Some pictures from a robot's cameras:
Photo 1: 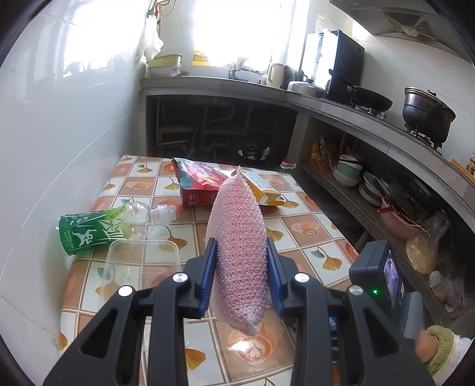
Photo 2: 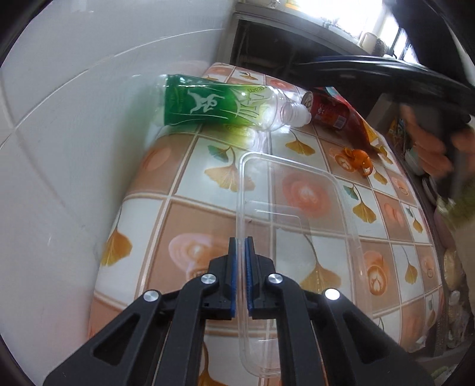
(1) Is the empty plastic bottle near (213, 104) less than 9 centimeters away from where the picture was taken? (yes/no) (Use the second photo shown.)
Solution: no
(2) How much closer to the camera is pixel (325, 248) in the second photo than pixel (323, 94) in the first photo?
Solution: 74.7 centimeters
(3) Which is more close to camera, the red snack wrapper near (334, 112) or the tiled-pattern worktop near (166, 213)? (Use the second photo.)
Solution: the tiled-pattern worktop
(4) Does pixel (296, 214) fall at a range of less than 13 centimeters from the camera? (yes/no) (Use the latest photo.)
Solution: no
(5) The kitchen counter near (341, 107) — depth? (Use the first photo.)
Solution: around 66.0 centimeters
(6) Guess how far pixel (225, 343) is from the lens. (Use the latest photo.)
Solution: around 9.9 centimeters
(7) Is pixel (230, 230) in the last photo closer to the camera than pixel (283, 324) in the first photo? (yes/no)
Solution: yes
